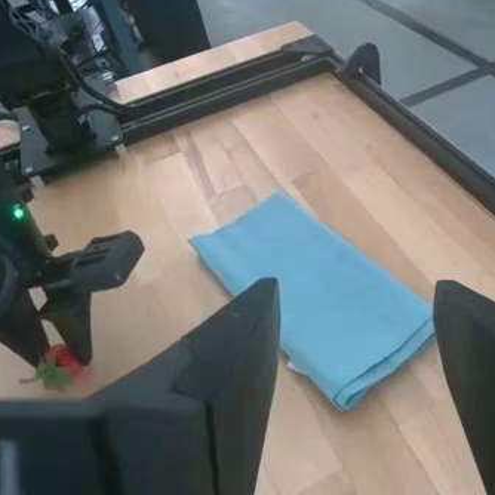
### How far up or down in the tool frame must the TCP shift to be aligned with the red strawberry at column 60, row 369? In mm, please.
down 192

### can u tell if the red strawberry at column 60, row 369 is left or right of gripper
left

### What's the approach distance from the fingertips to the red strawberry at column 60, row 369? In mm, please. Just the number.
230

